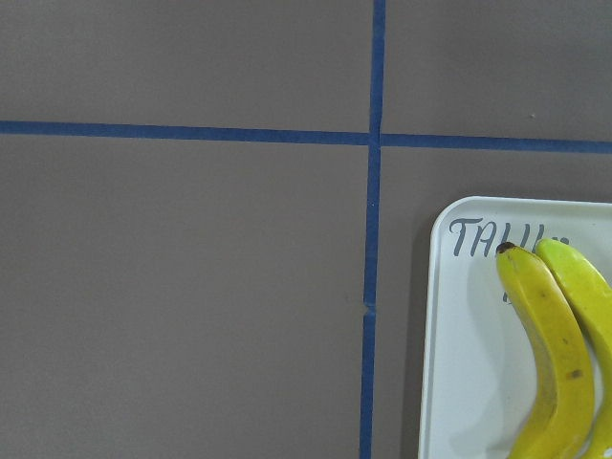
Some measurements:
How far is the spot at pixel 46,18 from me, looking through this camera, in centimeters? around 34.1 centimeters
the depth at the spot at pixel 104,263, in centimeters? around 35.1 centimeters
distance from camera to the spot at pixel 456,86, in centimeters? around 35.6 centimeters
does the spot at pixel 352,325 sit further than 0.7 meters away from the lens no
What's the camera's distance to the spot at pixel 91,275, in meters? around 0.351 meters
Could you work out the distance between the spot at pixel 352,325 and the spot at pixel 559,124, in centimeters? around 23.5 centimeters
